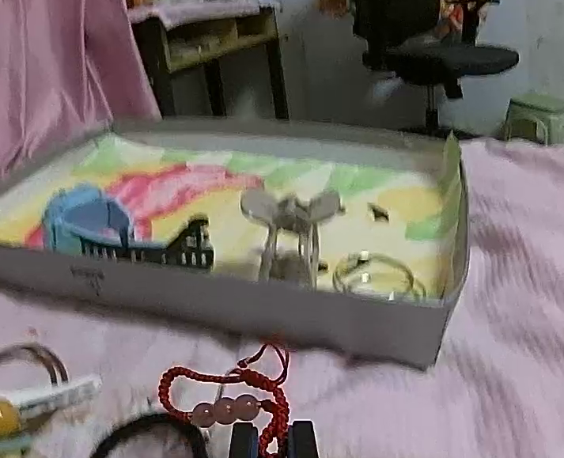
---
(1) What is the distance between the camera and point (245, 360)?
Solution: The distance from the camera to point (245, 360) is 0.7ft.
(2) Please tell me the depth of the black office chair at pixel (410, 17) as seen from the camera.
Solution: The camera is separated from the black office chair at pixel (410, 17) by 5.3ft.
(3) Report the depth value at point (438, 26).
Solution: The distance between the lens and point (438, 26) is 6.1ft.
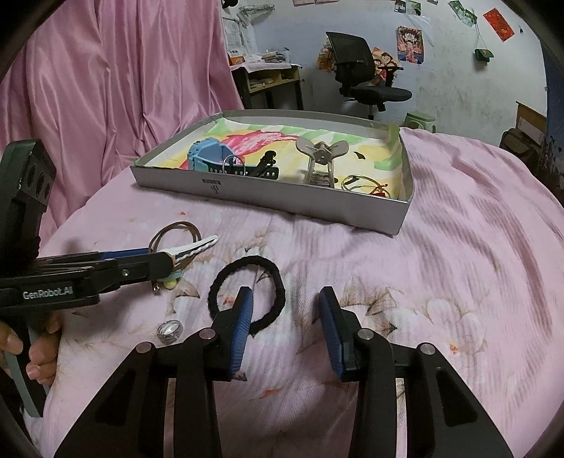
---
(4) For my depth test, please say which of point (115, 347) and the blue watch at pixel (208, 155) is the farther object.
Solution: Between point (115, 347) and the blue watch at pixel (208, 155), the greater distance from the camera belongs to the blue watch at pixel (208, 155).
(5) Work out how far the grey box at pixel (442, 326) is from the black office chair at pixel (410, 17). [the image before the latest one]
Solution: The distance of the grey box at pixel (442, 326) from the black office chair at pixel (410, 17) is about 5.6ft.
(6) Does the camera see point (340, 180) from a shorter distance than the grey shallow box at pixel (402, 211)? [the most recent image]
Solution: no
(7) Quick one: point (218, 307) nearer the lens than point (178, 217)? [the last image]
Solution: yes
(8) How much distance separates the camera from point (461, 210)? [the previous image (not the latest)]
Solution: The distance from the camera to point (461, 210) is 1.0ft.
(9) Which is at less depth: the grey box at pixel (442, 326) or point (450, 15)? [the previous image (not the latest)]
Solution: In the comparison between the grey box at pixel (442, 326) and point (450, 15), the closer to the camera is the grey box at pixel (442, 326).
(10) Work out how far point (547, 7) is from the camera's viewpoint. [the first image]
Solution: The depth of point (547, 7) is 5.5ft.
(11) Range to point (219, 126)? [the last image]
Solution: From where the picture was taken, point (219, 126) is about 1.3ft away.
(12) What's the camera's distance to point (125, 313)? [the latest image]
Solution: Point (125, 313) appears at a camera distance of 0.4ft.
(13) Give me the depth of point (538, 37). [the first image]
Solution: From the lens, point (538, 37) is about 5.7ft away.
